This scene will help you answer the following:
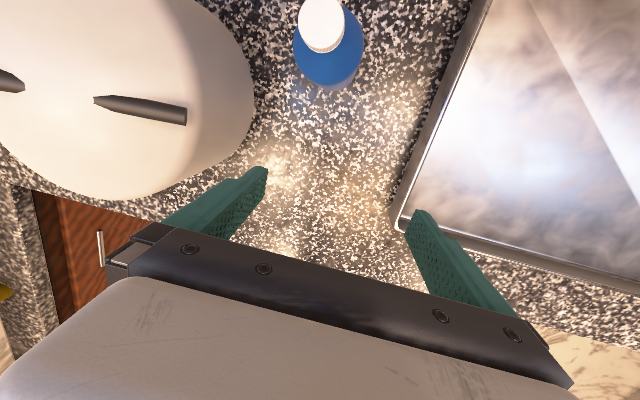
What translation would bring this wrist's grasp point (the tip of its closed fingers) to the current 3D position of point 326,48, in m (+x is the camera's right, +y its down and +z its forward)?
(-0.009, -0.109, -0.011)

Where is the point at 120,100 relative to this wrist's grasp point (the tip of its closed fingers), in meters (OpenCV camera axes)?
(-0.171, -0.081, 0.010)

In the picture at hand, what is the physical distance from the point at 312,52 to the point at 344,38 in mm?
28

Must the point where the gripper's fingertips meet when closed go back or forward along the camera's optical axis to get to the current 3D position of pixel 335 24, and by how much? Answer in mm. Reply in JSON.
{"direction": "back", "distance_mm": 18}

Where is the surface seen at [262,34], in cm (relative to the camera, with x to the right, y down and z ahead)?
(-8.5, -24.4, 36.4)

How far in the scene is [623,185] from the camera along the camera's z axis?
0.379 metres

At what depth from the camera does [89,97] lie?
0.188 m

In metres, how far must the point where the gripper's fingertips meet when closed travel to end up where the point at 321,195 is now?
0.264

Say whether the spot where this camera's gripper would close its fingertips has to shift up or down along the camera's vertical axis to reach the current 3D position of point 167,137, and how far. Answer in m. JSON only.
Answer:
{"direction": "up", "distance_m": 0.059}

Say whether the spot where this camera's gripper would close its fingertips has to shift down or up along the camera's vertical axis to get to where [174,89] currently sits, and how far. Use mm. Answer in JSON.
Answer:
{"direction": "up", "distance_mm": 97}

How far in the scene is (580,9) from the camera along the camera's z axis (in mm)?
308

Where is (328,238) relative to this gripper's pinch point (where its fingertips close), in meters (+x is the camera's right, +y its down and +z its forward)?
(0.003, 0.073, 0.295)

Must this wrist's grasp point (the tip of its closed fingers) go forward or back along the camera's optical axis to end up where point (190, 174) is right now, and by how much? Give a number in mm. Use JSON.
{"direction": "forward", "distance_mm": 109}

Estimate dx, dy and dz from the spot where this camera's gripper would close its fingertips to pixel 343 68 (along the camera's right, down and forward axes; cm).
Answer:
(0.8, -12.4, 4.4)

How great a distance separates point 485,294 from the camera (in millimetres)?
101

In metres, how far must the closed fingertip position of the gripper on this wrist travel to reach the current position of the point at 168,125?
0.168

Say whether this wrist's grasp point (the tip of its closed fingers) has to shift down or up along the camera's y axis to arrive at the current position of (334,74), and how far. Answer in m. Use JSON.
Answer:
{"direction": "up", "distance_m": 0.121}

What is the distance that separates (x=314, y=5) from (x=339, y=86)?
0.134 metres

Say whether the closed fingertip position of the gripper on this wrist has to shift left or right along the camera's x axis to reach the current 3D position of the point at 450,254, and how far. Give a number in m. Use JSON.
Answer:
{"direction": "right", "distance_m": 0.054}
